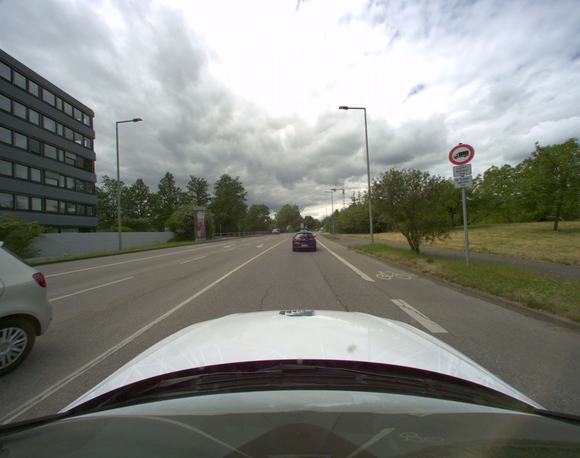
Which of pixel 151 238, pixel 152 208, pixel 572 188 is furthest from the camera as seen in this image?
pixel 152 208

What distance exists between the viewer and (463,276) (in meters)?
5.65

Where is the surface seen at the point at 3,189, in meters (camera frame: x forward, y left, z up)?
(21.83, 29.27, 3.74)

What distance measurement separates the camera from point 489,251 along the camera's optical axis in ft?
33.0

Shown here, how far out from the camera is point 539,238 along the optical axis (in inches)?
461

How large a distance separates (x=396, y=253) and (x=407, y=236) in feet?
6.48

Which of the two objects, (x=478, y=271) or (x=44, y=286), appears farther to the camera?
(x=478, y=271)

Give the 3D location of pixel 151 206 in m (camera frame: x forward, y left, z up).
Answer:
(54.29, 35.76, 5.13)

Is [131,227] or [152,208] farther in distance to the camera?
[152,208]

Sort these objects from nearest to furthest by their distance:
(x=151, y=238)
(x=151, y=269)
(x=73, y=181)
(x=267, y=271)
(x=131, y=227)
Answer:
(x=267, y=271) → (x=151, y=269) → (x=151, y=238) → (x=73, y=181) → (x=131, y=227)

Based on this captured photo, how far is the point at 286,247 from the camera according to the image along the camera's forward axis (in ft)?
65.0

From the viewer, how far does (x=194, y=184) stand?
53273 mm

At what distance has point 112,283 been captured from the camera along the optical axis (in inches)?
263

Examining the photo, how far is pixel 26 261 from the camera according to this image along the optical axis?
8.98ft

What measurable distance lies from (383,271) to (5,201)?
129ft

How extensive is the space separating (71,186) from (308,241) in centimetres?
3541

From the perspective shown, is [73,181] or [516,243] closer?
[516,243]

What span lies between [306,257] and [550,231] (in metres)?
15.1

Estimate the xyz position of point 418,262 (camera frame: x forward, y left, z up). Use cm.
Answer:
(779, -446, -123)

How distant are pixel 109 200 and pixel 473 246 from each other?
233ft

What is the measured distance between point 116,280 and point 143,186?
60608mm

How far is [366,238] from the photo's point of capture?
29.0 metres

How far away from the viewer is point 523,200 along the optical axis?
13083 mm
